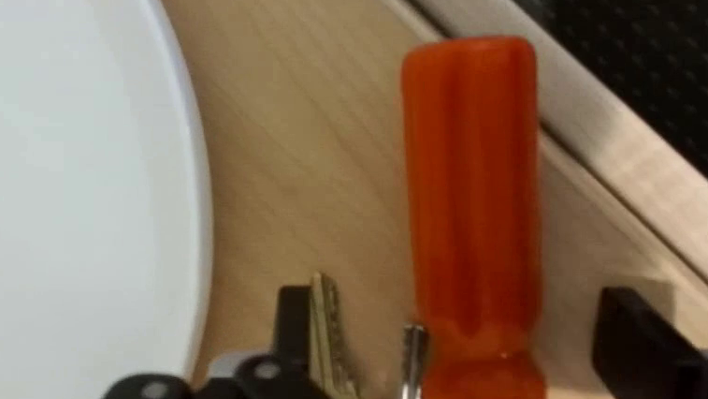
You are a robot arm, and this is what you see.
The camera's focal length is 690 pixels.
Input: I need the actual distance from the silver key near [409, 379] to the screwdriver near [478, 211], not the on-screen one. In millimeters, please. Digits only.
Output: 51
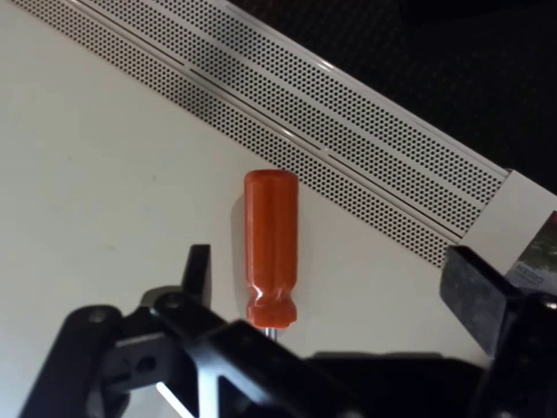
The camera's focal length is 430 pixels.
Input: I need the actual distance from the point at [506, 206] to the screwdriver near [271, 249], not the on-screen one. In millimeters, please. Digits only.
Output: 272
